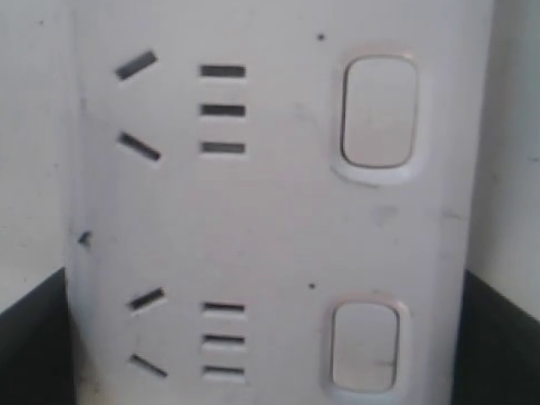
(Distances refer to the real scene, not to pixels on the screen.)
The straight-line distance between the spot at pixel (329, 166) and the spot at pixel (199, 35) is 2.7 centimetres.
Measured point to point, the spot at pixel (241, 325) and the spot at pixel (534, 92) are 7.3 centimetres apart.
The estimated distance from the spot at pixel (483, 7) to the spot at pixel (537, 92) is 4.3 centimetres.
